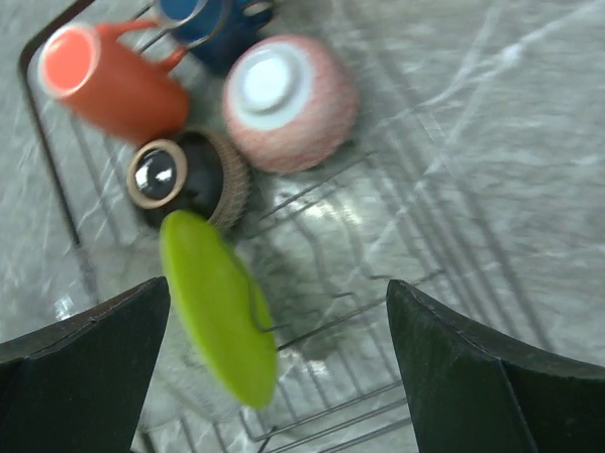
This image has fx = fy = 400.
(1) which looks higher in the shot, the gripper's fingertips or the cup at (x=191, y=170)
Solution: The cup at (x=191, y=170).
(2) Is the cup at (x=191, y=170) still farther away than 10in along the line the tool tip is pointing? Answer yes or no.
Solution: No.
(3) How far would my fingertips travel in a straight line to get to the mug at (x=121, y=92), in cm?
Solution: 25.0cm.
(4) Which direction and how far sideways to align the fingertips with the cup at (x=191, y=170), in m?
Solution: Left 0.074m.
